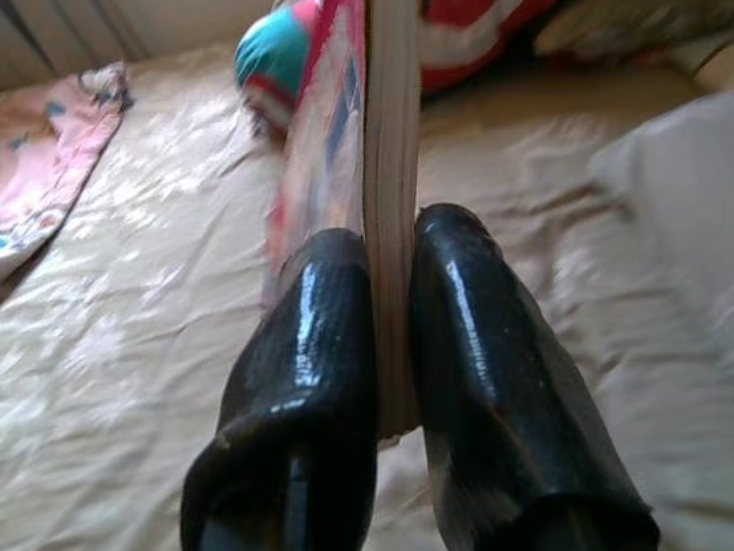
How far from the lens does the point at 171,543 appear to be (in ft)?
1.422

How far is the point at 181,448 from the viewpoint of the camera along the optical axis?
1.649 ft

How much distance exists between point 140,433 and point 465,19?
0.679m

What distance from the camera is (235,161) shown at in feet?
2.880

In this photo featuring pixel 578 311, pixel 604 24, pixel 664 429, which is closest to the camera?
pixel 664 429

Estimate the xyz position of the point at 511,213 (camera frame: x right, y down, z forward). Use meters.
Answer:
(0.174, -0.075, 0.639)

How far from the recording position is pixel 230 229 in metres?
0.749

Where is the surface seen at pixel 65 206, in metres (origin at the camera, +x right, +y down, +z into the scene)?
(-0.497, -0.113, 0.867)

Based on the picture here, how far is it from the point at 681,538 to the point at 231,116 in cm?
93.6

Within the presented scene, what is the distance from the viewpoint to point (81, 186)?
3.008ft

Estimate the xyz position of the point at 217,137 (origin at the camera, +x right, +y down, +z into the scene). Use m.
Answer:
(-0.273, -0.249, 0.953)

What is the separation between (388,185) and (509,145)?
69.9cm

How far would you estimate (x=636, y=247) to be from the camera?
1.838ft

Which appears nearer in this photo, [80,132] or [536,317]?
[536,317]

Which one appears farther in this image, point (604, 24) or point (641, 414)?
point (604, 24)

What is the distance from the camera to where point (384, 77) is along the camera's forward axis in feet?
0.286

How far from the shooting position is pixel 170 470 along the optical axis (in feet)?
1.591

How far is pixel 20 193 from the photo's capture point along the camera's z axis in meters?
0.916

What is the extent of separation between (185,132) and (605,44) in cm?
73.4

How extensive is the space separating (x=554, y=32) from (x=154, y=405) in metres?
0.715

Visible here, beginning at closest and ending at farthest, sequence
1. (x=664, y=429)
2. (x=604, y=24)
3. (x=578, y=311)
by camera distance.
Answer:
(x=664, y=429) < (x=578, y=311) < (x=604, y=24)

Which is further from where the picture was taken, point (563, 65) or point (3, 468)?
point (563, 65)

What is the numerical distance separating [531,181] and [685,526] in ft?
1.397
